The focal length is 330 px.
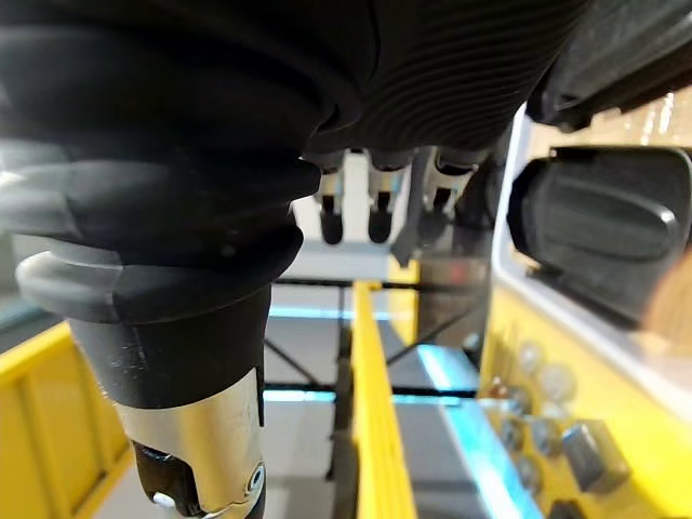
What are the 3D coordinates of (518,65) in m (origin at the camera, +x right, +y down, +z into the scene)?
(0.033, -0.038, 0.060)

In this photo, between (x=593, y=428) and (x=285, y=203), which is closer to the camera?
(x=285, y=203)

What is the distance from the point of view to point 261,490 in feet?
0.304

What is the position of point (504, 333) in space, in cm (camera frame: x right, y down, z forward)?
(50.1, 18.0, 98.4)

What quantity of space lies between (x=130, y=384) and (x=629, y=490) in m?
0.798

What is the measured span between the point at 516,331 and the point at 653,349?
74.4cm

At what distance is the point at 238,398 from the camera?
0.234 feet

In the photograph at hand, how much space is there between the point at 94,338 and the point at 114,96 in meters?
0.040

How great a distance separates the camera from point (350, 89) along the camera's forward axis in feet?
0.181

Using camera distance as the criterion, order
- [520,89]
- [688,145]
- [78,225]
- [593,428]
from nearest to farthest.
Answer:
[78,225] → [520,89] → [688,145] → [593,428]

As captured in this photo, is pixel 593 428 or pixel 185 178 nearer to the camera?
pixel 185 178

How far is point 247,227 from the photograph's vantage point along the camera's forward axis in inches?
2.25

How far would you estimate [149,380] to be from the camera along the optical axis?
0.061 meters

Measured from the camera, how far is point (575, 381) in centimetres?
69.2

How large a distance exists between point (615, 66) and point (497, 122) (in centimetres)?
32.0

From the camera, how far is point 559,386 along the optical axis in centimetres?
73.3

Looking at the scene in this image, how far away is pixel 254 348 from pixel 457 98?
0.221 feet

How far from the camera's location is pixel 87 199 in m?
0.042

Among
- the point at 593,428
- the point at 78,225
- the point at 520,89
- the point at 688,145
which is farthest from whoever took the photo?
the point at 593,428

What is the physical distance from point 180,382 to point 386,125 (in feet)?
0.234

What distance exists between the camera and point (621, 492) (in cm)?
56.0

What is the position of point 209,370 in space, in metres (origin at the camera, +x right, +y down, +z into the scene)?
(-0.025, 0.019, 0.064)

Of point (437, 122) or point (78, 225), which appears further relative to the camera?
point (437, 122)
